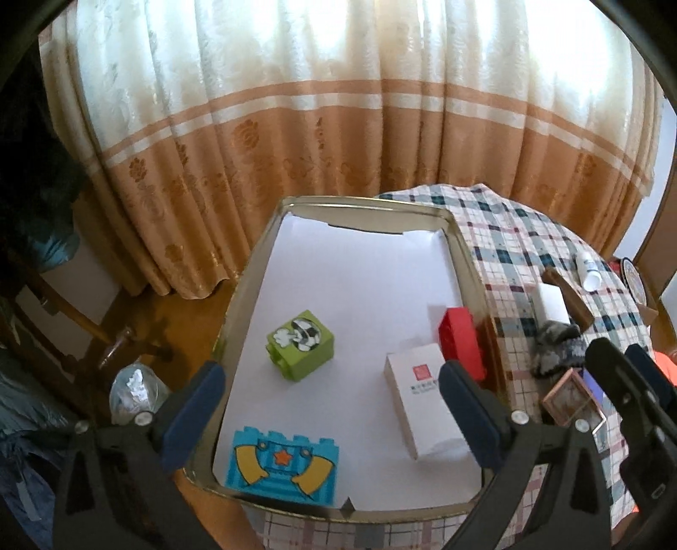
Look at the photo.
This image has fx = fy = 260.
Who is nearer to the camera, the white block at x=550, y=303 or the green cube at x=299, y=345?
The green cube, it seems.

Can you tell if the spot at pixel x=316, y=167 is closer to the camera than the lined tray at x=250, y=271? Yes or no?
No

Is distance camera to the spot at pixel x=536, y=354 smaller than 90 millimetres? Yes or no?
No

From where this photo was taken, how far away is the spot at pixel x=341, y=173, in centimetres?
It's about 59.9 centimetres away.

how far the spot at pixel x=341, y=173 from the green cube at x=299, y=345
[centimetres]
53.9 centimetres

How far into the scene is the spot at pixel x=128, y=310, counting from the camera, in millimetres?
Roughly 1020 millimetres from the viewpoint.

